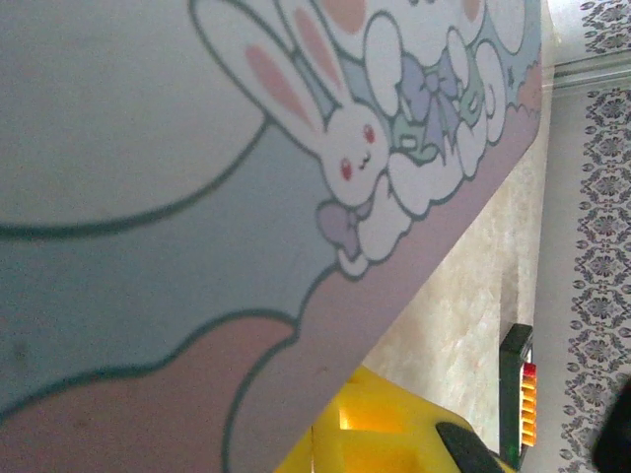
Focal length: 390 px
> Camera distance of the surface at (402, 356)?
Estimated at 223 millimetres.
> I'm checking: the surface at (595, 177) further than 400 millimetres from the camera?
Yes
> Are the camera and the surface at (543, 441) separated by more than 300 millimetres?
Yes
> In this image, is the surface at (586, 423) over 300 millimetres away from the camera?
Yes
> Is the surface at (613, 355) in front of the surface at (504, 205), as seen from the camera?
No
> The surface at (543, 441) is how far from the surface at (613, 355)?
Around 157 millimetres.
> Report the depth value at the surface at (556, 17).
518 millimetres or so.
